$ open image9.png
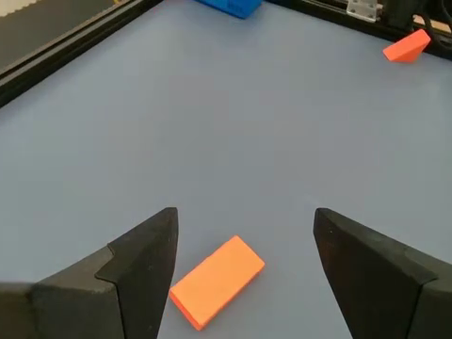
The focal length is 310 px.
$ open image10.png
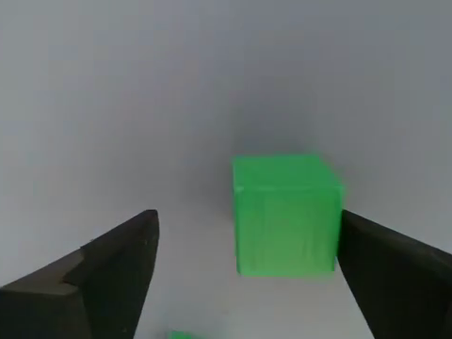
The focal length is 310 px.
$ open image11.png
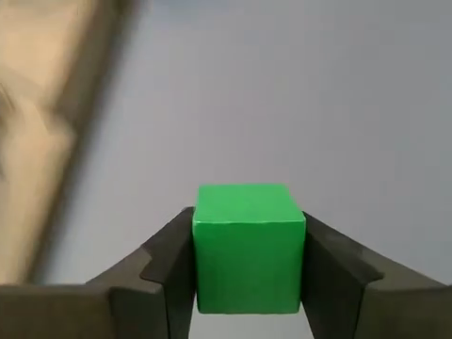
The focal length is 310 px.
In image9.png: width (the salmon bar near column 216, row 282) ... 0.031 m
